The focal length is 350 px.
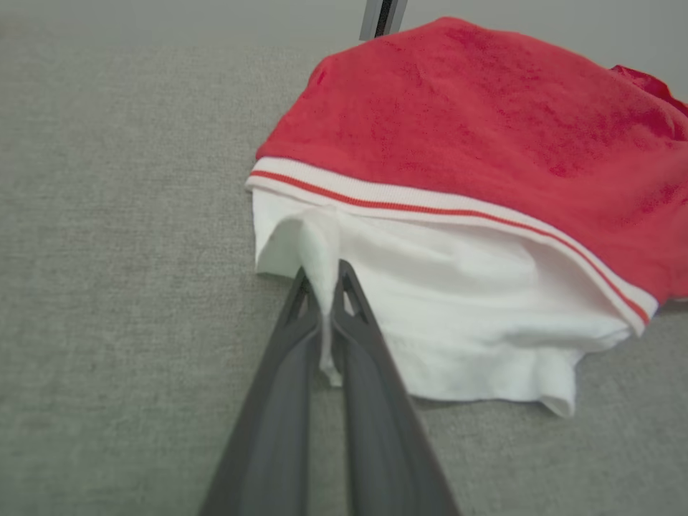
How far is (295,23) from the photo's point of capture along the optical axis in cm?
60.8

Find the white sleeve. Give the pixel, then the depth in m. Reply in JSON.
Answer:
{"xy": [451, 316], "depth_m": 0.121}

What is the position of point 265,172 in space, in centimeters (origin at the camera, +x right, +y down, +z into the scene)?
(-3.4, -3.7, 15.2)

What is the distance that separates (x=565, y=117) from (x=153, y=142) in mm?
207

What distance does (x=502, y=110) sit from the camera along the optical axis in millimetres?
181

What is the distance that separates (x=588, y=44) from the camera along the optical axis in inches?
28.89

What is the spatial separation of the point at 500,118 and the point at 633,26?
0.86 m

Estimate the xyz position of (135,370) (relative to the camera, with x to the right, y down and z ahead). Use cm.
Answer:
(-6.1, 3.3, 9.7)

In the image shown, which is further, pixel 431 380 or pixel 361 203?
pixel 361 203

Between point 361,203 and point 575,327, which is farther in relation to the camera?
point 361,203

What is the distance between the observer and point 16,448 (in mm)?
80

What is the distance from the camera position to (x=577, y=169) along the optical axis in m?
0.18

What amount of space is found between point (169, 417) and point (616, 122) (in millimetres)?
249

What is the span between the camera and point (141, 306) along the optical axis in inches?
4.32

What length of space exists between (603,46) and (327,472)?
3.290ft

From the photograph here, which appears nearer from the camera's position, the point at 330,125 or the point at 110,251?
the point at 110,251

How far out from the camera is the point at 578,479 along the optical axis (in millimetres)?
101

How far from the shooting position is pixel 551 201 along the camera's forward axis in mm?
157
